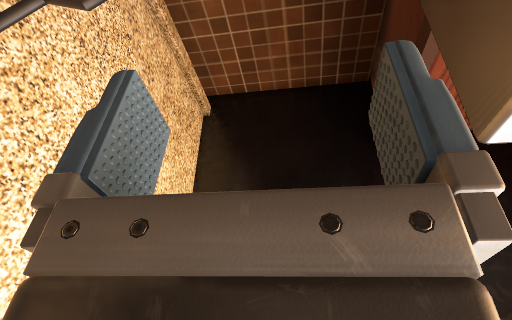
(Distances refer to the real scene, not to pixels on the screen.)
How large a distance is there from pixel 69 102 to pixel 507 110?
1.910ft

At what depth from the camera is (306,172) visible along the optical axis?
1.01 meters

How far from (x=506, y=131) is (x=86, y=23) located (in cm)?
64.9

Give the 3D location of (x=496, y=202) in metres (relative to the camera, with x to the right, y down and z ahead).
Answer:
(0.054, 0.010, 0.067)

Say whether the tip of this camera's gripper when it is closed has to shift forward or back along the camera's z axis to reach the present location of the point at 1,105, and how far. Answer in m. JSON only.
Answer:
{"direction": "forward", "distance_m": 0.256}

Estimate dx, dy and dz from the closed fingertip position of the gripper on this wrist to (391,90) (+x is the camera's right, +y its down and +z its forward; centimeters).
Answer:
(4.4, 0.5, -2.8)

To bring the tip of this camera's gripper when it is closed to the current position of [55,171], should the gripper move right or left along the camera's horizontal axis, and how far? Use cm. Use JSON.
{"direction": "left", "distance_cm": 6.4}

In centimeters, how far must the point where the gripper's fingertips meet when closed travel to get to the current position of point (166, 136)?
5.1

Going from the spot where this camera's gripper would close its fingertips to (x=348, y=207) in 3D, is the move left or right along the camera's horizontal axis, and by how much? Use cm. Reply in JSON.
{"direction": "right", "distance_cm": 1.8}

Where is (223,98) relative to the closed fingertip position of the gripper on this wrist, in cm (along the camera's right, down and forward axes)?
(-13.6, -22.6, 110.7)

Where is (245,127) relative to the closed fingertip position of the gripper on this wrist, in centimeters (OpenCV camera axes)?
(-4.1, -9.6, 101.4)

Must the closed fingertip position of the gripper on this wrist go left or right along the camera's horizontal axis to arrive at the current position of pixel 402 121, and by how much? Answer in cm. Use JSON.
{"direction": "right", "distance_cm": 4.3}

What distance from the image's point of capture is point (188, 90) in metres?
1.05

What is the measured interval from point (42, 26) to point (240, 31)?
0.64 m

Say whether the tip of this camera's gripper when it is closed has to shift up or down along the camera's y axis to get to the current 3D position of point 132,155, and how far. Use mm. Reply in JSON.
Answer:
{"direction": "down", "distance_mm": 27}

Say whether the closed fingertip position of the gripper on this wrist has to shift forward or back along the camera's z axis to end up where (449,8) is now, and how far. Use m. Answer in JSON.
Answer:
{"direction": "forward", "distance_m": 0.207}

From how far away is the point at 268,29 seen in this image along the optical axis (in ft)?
3.20

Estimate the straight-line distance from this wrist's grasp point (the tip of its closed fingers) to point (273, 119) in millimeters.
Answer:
1022

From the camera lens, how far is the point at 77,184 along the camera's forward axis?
8.9 cm

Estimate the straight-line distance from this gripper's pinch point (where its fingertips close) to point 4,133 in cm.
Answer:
41.6
